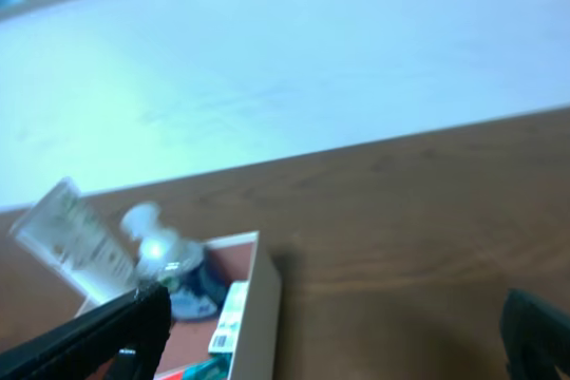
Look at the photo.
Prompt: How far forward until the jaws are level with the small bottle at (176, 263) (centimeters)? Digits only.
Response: 22.2

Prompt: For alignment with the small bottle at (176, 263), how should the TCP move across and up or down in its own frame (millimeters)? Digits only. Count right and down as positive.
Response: -165, 150

